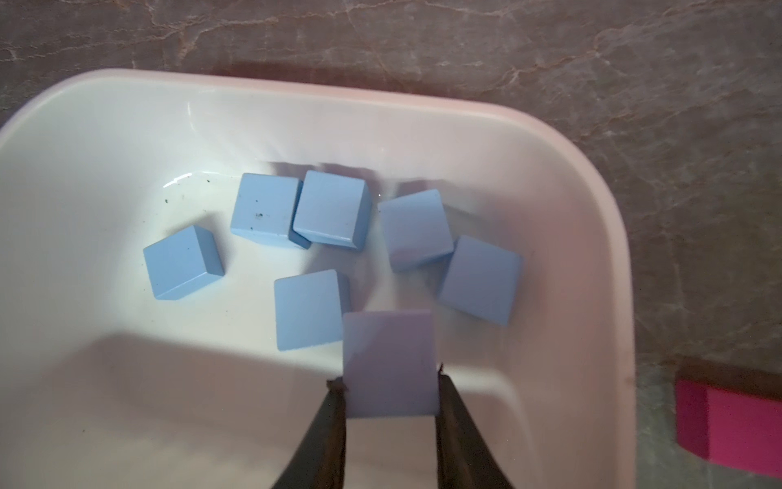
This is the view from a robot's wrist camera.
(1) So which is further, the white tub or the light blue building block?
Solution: white tub
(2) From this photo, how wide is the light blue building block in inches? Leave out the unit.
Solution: 1.2
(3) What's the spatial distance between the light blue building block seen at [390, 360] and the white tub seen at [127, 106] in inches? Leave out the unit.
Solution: 6.0
